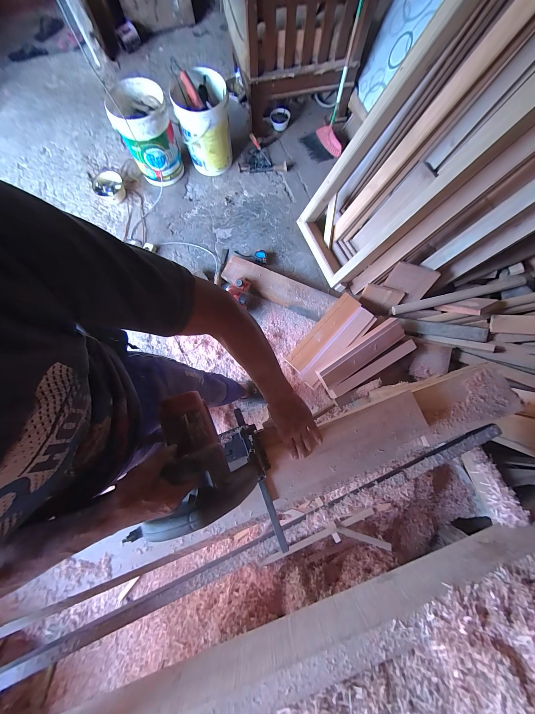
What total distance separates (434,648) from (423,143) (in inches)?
64.22

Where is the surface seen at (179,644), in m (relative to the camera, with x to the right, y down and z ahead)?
(-0.313, 1.021, 0.834)

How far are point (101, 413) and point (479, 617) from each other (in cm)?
86.4

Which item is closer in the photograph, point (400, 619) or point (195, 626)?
point (400, 619)

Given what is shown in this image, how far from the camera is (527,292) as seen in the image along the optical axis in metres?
1.192

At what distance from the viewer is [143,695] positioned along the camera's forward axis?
0.536m

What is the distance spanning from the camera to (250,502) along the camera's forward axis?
53.5cm

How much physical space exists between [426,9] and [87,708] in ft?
9.379

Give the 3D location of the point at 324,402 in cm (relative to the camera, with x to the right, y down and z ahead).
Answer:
(30.6, 24.6, 127.2)

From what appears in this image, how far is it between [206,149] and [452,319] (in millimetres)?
1656

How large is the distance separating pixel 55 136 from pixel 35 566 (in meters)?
2.326

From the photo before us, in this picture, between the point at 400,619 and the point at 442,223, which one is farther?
the point at 442,223

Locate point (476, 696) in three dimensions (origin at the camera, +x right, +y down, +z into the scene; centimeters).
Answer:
(43.3, 70.3, 48.8)

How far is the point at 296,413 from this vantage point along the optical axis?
490 mm

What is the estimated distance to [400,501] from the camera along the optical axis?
0.910 m

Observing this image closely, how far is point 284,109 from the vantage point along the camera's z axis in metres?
1.501

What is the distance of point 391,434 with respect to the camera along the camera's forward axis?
0.568 metres

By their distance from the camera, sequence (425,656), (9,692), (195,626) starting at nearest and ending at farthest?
(425,656) < (195,626) < (9,692)

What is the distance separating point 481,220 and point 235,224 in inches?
48.17

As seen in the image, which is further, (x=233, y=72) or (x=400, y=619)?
(x=233, y=72)

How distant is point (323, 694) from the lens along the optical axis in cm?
48.8

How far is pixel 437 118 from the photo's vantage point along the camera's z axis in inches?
36.38

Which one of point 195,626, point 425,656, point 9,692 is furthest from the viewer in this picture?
point 9,692
